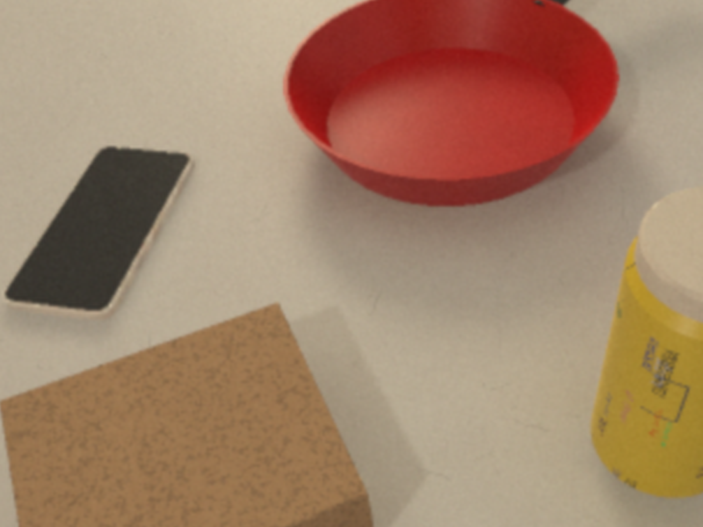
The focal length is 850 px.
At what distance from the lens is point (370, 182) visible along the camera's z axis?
580mm

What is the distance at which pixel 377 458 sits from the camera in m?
0.452

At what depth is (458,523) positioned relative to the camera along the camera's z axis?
16.55 inches

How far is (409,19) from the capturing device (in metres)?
0.705

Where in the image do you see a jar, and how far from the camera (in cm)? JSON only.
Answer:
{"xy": [699, 335], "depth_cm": 32.5}

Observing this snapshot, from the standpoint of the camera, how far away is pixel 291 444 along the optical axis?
15.87 inches

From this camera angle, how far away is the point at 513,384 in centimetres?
47.7

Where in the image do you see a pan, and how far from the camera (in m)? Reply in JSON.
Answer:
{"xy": [460, 82], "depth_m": 0.677}

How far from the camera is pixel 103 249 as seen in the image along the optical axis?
57.6 centimetres

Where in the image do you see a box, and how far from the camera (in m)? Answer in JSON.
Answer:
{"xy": [177, 486], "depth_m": 0.394}

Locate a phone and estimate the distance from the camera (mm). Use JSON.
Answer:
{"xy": [100, 235], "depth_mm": 585}
